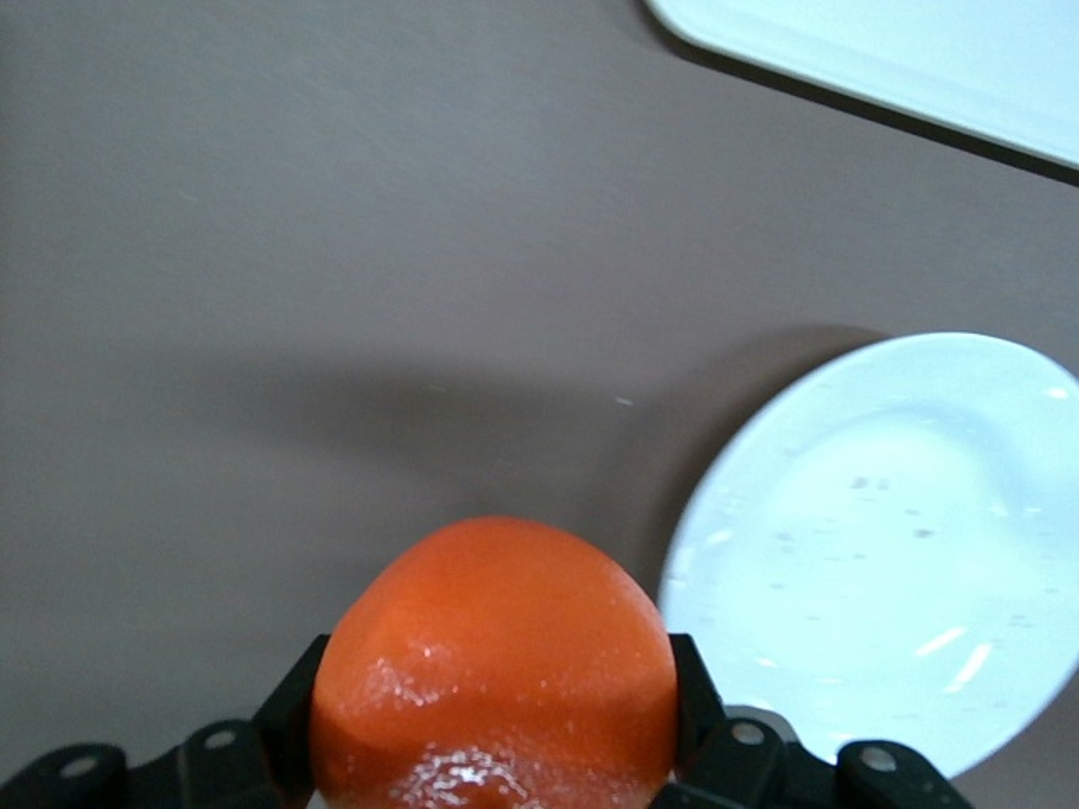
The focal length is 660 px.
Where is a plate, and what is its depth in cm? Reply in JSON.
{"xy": [870, 572], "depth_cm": 29.5}
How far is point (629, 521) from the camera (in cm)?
28.0
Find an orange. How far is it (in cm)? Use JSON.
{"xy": [496, 675], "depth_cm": 10.6}
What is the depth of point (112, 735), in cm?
25.6
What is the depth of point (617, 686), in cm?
11.0
